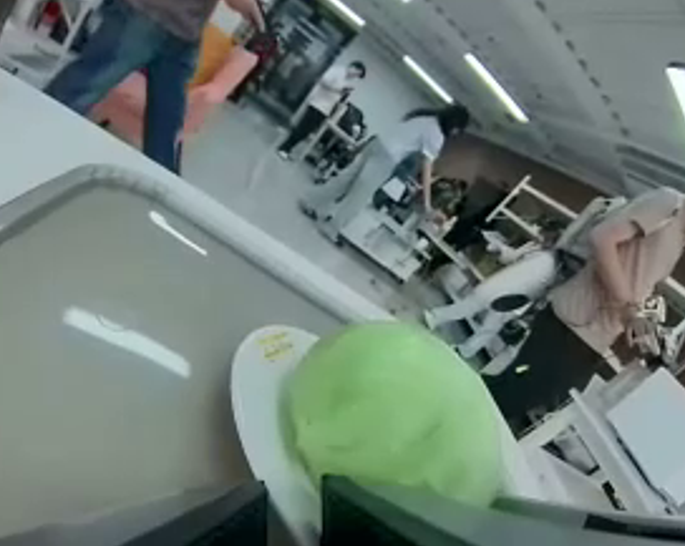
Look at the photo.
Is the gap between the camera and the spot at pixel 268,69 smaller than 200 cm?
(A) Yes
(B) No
(B)

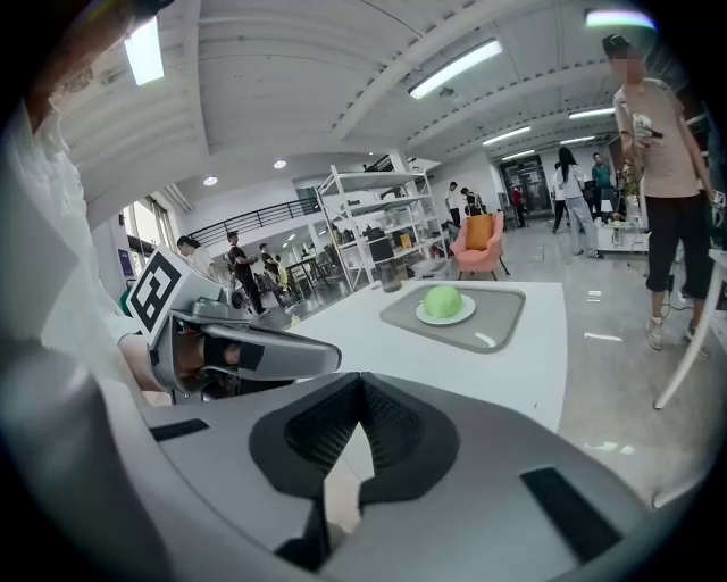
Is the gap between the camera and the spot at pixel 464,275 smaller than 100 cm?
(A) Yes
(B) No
(B)

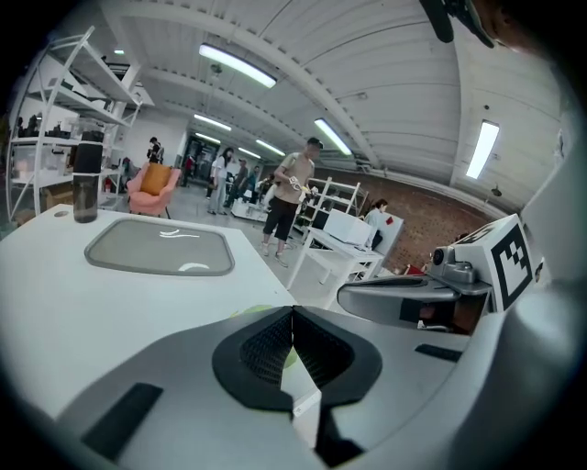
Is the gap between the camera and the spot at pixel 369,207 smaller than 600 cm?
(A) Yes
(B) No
(A)

